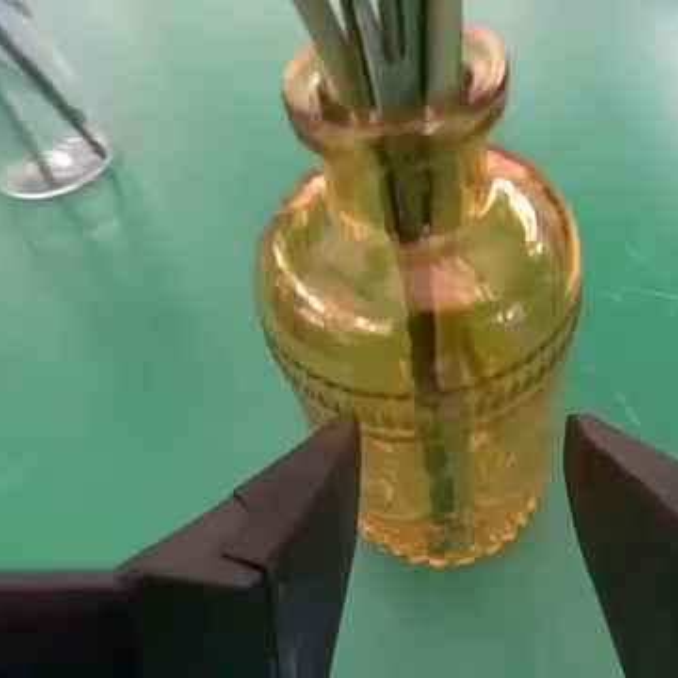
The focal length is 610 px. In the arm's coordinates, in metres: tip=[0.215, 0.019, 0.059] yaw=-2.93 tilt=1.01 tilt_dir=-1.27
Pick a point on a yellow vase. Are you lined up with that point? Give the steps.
Yellow vase: pixel (420, 322)
Going straight down, the gripper lands at: (480, 502)
Offset right in the image ≈ -0.007 m
Offset up in the image ≈ 0.014 m
Image right, in the arm's axes = (cos(yaw), sin(yaw)) = (cos(-2.93), sin(-2.93)) = (-0.978, -0.210)
Image up, in the arm's axes = (-sin(yaw), cos(yaw)) = (0.210, -0.978)
Move = offset right × image right + offset up × image up = -0.007 × (-0.978, -0.210) + 0.014 × (0.210, -0.978) = (0.010, -0.012) m
Target = tip + move = (0.215, 0.019) + (0.010, -0.012) = (0.225, 0.007) m
Distance to move = √(0.010² + (-0.012)²) = 0.016 m
Lined up (within 0.02 m)? 0.016 < 0.02, so yes
